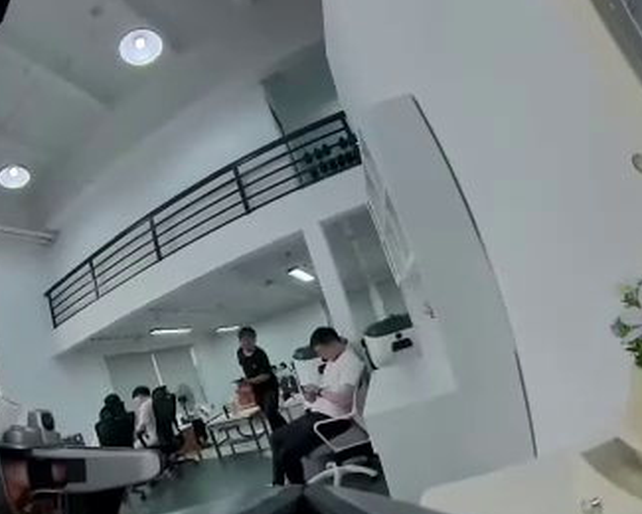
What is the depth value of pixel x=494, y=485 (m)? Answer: Approx. 0.366 m
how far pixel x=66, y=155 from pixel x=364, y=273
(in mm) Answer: Approx. 5563 mm
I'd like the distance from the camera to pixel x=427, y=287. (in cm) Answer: Approx. 105.6 cm
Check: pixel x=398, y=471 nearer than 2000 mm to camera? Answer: Yes
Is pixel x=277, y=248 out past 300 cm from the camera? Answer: Yes
